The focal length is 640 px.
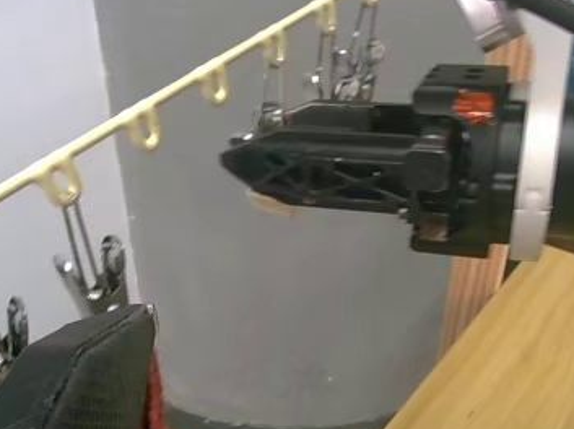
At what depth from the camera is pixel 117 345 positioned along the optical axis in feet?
0.29

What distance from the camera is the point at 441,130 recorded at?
0.20 meters

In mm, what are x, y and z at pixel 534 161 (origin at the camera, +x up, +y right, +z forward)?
(16, 77, 195)

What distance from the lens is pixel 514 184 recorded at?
0.657 feet

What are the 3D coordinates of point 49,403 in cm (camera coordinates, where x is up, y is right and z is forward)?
(-2.0, -2.5, 6.8)

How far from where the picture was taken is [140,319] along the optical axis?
0.324ft

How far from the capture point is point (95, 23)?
98.8 centimetres

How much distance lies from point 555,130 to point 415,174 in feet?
0.15

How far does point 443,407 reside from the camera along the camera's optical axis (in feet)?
1.36

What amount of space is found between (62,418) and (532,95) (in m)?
0.17

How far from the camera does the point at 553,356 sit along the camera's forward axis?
0.46 meters

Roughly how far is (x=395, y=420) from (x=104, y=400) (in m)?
0.36

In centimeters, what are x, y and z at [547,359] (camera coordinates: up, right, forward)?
(-10.9, 19.5, 45.6)

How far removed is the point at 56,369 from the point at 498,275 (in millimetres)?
530

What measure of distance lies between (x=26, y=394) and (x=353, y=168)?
0.15m

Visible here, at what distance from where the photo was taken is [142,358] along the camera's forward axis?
9.8 cm

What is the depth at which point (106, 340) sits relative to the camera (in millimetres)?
84
